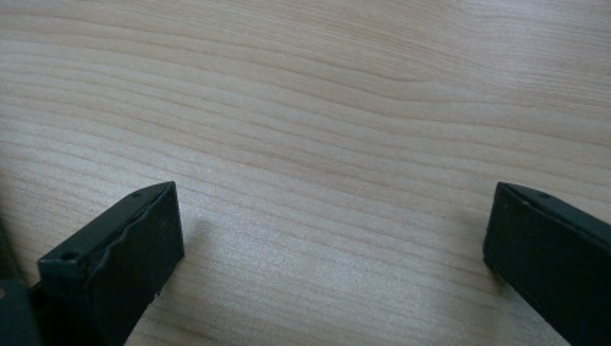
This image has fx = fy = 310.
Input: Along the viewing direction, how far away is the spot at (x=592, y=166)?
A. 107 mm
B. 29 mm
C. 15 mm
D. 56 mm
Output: A. 107 mm
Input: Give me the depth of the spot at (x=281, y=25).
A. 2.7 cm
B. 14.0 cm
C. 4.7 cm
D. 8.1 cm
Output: B. 14.0 cm
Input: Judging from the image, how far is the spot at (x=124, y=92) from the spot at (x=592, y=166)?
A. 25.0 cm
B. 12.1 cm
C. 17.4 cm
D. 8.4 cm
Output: C. 17.4 cm
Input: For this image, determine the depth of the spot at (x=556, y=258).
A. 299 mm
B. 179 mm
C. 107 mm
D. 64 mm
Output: D. 64 mm
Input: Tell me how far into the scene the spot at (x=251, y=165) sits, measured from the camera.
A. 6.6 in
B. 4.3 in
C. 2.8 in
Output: B. 4.3 in
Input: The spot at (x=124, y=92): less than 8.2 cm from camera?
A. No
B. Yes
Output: A. No
